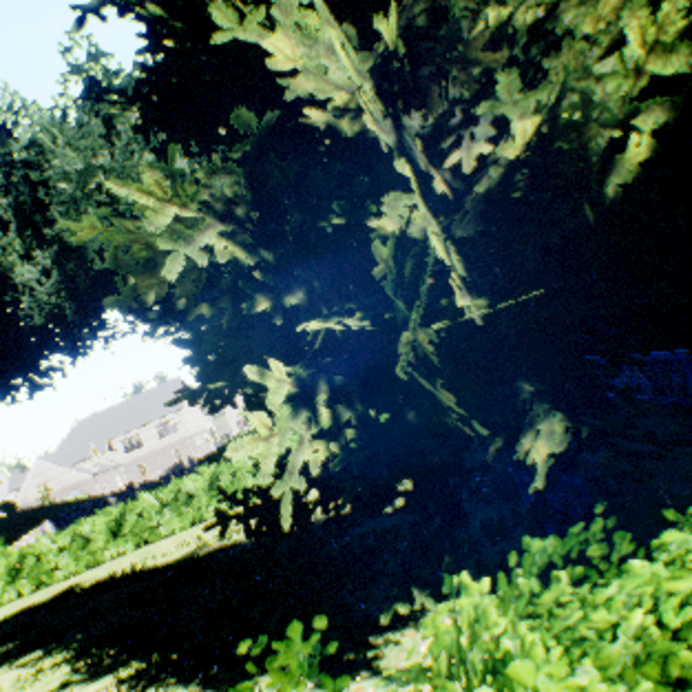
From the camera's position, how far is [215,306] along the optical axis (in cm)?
824

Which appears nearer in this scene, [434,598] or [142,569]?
[434,598]

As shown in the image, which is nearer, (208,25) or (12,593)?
(208,25)

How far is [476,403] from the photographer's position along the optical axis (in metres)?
7.96

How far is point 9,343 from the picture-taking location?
48.9 meters

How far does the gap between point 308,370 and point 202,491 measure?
20.2 m

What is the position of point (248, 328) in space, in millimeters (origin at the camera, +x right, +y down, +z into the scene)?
(-1260, -225, 8872)

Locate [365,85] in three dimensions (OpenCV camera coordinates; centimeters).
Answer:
(16, -252, 687)

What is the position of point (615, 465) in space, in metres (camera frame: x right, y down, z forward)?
(2.30, 1.03, 6.47)

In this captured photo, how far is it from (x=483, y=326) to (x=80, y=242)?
4560 mm

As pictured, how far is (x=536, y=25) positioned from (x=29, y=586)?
2694cm

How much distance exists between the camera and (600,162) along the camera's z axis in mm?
6825

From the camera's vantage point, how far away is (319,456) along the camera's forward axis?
7186 millimetres

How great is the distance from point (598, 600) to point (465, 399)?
252 inches

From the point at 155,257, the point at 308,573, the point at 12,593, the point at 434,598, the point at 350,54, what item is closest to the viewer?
the point at 350,54

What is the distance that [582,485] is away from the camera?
30.7 feet

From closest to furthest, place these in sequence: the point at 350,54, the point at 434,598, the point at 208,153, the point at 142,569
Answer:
the point at 350,54 < the point at 434,598 < the point at 208,153 < the point at 142,569

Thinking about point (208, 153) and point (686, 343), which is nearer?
point (686, 343)

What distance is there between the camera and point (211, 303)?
8.80 m

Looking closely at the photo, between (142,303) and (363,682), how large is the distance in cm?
492

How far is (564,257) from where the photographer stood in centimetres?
790

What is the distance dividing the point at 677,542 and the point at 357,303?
574 cm

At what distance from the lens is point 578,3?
26.2 ft
